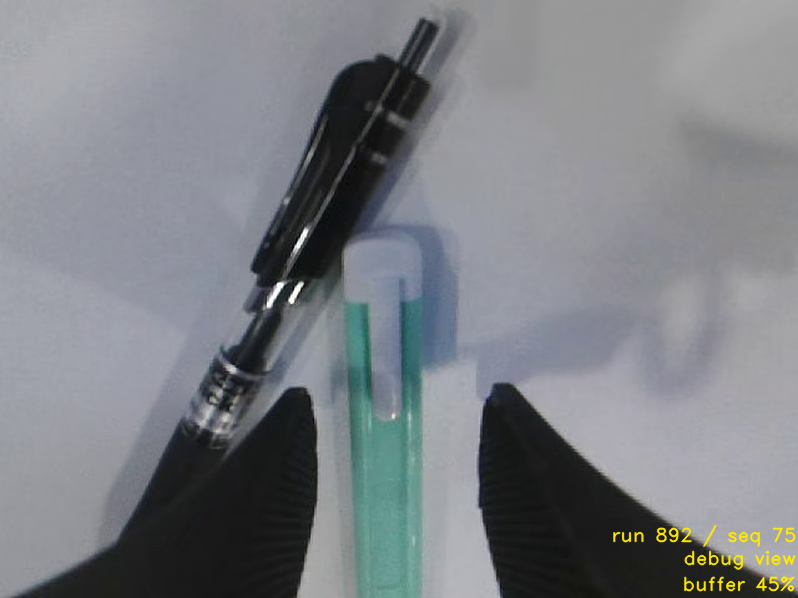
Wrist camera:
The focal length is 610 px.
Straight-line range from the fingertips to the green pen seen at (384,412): 0.4 centimetres.
